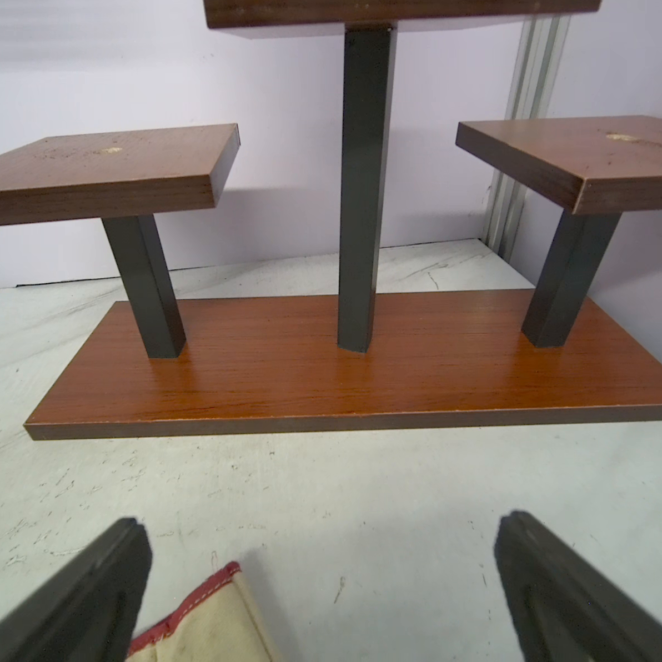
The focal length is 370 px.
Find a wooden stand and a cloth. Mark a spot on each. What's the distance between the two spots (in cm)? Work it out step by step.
Wooden stand: at (368, 371), depth ≈ 28.9 cm
Cloth: at (212, 612), depth ≈ 16.5 cm
Difference across the image ≈ 12.0 cm
Depth difference = 28.9 - 16.5 = 12.4 cm
Straight-line distance = √(difference across the image² + depth difference²) = √(12.0² + 12.4²) = 17.3 cm
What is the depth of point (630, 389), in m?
0.268
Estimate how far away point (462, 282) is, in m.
0.413
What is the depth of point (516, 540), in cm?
8.8
